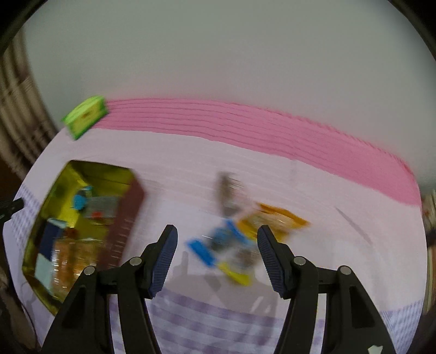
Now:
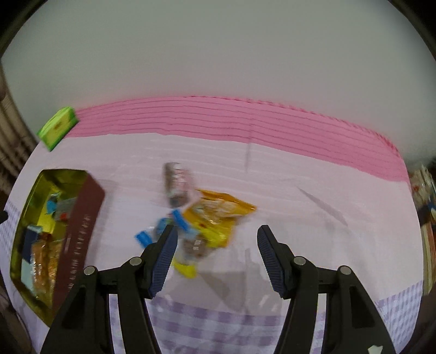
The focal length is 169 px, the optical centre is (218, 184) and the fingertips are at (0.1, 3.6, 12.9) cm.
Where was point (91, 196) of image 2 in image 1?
[134, 196]
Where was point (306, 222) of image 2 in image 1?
[340, 239]
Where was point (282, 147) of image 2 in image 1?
[321, 166]
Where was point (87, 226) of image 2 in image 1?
[127, 228]
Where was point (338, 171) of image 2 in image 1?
[366, 194]
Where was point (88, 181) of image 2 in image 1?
[130, 180]
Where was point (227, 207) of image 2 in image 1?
[283, 221]
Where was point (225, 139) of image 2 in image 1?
[271, 153]
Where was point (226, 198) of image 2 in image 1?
[283, 212]
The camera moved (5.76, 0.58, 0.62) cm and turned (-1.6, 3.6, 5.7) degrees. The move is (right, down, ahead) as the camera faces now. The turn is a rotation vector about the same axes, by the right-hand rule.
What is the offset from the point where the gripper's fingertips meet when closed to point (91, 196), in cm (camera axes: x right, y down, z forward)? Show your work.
In image 1: (134, 196)
Lens distortion: too large to triangulate
Estimated depth ~ 18.8 cm
Right of the camera ~ -17.7 cm
Down from the camera ~ 1.6 cm
From the fingertips = (right, down, depth) - fingertips = (-17.7, 1.6, 18.8) - (0.1, 3.6, 12.9) = (-17.8, -2.0, 5.9) cm
Between the fingers? no
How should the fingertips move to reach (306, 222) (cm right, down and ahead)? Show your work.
In image 1: (340, 239)
Lens distortion: too large to triangulate
Estimated depth ~ 20.1 cm
Right of the camera ~ 11.8 cm
Down from the camera ~ 5.1 cm
From the fingertips = (right, down, depth) - fingertips = (11.8, 5.1, 20.1) - (0.1, 3.6, 12.9) = (11.7, 1.5, 7.2) cm
Between the fingers? no
